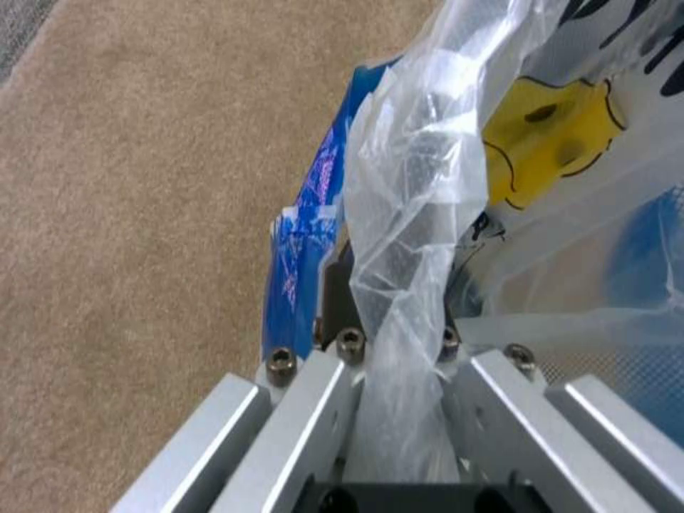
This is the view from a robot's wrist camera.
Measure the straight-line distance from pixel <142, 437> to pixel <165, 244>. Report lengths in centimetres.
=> 14.3
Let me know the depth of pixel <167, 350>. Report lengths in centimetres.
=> 33.8
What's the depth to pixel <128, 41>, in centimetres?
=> 41.0
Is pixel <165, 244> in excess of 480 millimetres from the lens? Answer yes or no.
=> no
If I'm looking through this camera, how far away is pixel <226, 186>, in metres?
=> 0.391
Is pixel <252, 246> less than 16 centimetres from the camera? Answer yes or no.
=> no
